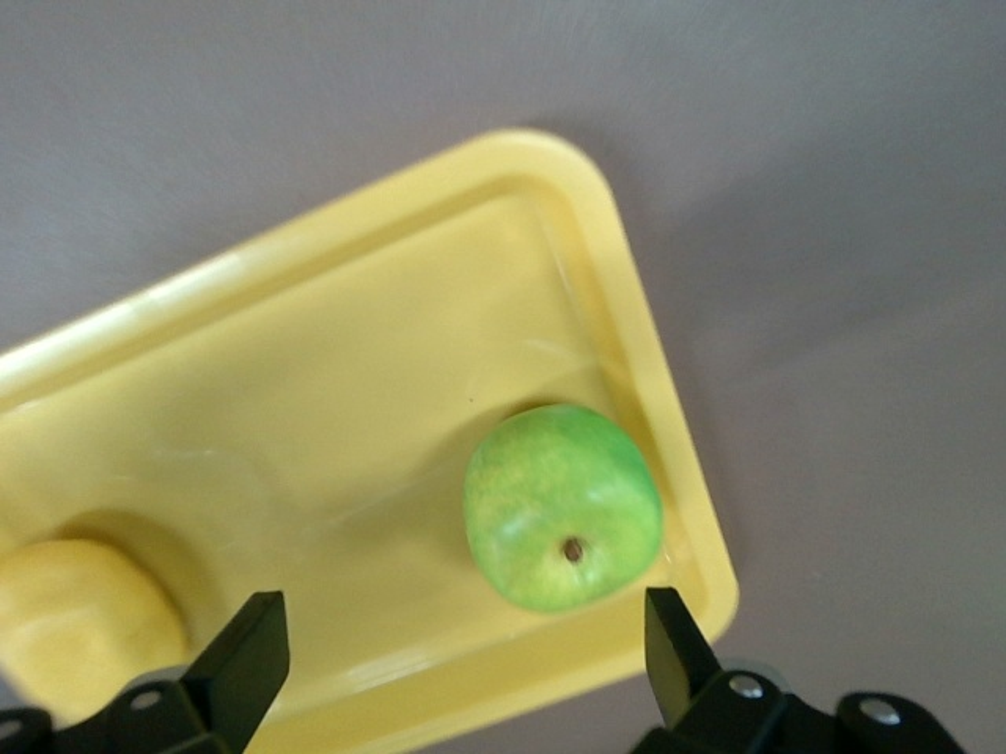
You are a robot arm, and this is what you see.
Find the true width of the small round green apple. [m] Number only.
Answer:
0.075
